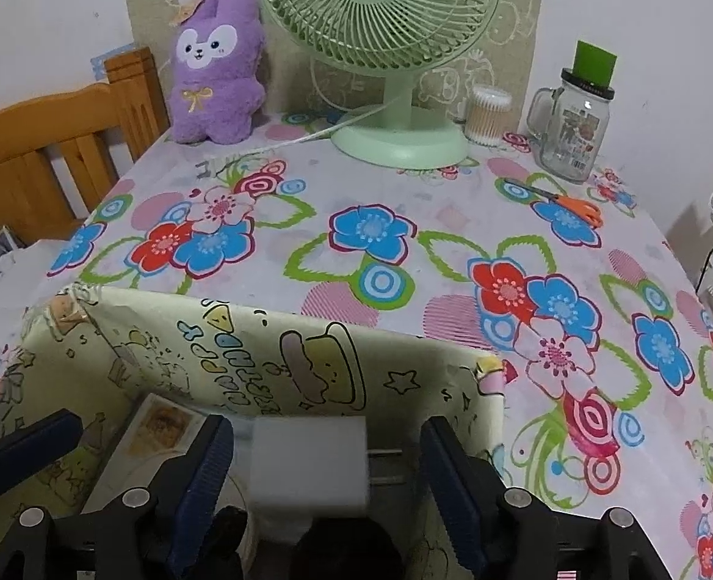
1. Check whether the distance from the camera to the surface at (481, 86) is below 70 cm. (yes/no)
yes
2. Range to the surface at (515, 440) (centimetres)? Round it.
about 20 cm
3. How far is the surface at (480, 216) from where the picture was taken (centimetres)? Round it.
about 35 cm
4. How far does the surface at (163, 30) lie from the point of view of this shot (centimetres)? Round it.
about 41 cm
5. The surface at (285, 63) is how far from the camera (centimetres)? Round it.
about 47 cm
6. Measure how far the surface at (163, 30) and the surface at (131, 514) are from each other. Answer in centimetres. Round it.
about 61 cm
